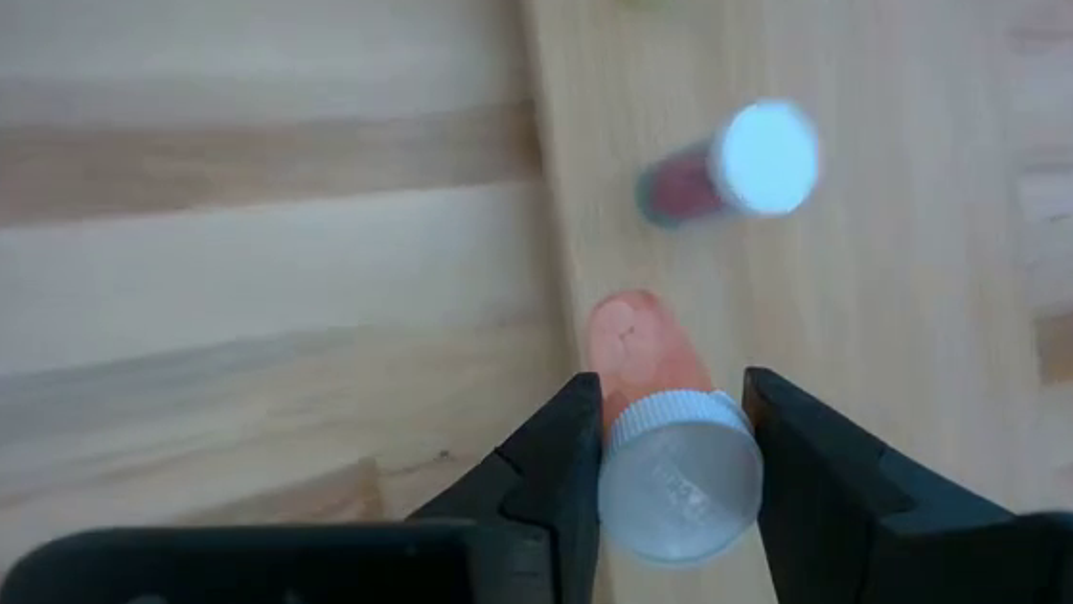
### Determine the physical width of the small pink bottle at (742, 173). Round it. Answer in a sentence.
The small pink bottle at (742, 173) is roughly 2 cm across.

